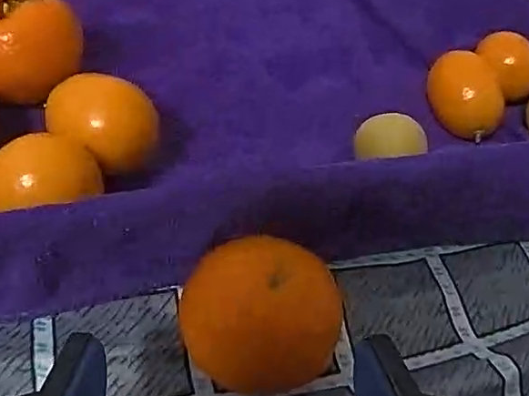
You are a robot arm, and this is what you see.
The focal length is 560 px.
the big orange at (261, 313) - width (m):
0.041
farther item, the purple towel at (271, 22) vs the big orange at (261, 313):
purple towel
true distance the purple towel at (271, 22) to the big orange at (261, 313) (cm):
16.5
